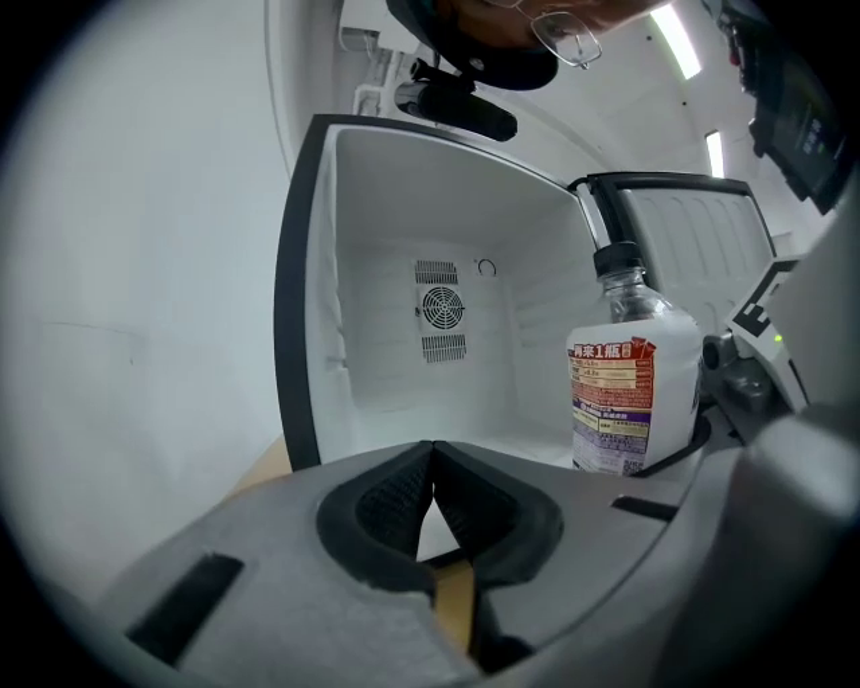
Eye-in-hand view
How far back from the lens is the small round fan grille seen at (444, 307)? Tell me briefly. The small round fan grille seen at (444, 307) sits about 38.1 centimetres away.
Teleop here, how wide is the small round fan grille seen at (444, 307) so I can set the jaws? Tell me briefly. Somewhere near 8.2 centimetres.
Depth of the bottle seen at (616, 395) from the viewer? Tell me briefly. That's 8.0 centimetres.
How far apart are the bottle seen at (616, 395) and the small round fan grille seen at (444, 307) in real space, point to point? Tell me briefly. It comes to 32.3 centimetres.
